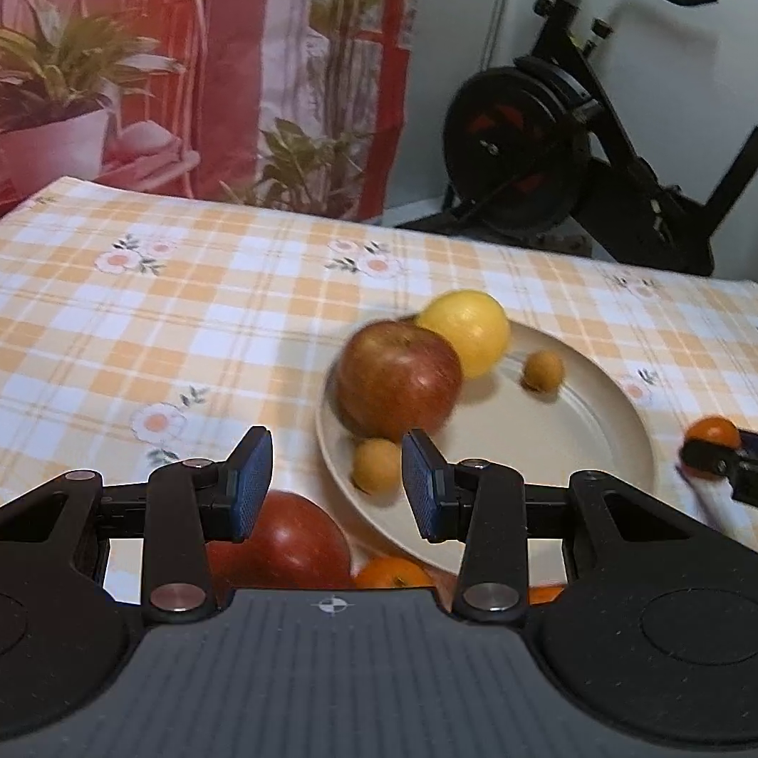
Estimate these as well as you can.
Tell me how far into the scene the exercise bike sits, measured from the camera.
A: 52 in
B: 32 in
A
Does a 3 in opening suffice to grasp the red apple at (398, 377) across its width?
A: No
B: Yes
B
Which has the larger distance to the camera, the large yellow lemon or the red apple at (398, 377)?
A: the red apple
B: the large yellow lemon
B
